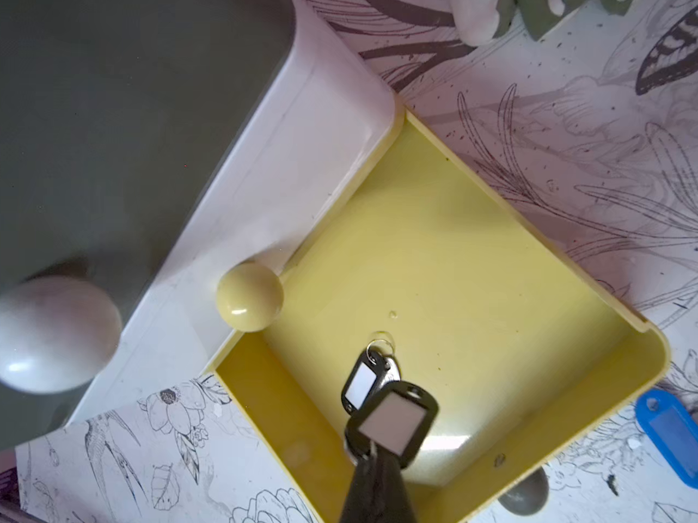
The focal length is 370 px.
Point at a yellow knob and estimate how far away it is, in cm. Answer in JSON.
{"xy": [249, 294], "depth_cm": 15.7}
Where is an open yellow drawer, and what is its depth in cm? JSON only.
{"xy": [455, 246], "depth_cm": 22.8}
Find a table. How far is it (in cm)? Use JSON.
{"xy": [597, 94], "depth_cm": 19.5}
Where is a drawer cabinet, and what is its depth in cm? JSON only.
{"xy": [31, 121], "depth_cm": 6.9}
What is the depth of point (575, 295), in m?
0.204
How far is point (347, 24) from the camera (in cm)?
25.3
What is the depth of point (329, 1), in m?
0.257
